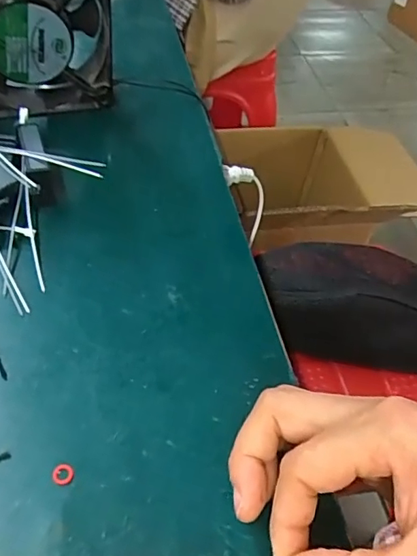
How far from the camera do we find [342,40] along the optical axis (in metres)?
2.19

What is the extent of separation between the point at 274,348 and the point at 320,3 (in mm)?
2463

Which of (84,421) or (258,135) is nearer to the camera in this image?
(84,421)

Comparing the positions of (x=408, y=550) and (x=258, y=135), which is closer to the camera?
(x=408, y=550)

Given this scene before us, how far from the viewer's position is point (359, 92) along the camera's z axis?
1.98 meters

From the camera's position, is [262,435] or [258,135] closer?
[262,435]

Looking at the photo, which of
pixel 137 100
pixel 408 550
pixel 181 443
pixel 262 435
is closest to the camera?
pixel 408 550

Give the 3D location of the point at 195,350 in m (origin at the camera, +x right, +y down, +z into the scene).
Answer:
(-0.007, 0.040, 0.287)

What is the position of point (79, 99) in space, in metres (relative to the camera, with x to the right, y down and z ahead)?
(-0.103, -0.142, 0.414)

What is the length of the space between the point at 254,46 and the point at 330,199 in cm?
38.1

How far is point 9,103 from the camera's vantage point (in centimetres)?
40.0

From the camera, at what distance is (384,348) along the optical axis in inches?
21.85

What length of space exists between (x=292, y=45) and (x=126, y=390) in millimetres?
2066

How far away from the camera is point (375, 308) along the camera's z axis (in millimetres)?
535

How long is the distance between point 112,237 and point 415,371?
1.268 ft

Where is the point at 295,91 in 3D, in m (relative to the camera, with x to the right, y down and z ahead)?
(0.308, -0.664, 1.901)

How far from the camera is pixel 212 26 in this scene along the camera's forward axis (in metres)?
0.89

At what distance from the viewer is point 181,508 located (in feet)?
0.77

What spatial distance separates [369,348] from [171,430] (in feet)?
1.16

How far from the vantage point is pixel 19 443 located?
24.3 cm

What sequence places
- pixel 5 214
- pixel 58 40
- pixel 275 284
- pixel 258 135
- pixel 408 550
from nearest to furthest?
pixel 408 550 < pixel 5 214 < pixel 58 40 < pixel 275 284 < pixel 258 135

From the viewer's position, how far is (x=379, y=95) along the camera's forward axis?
6.523 feet

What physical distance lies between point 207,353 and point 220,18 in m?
0.77
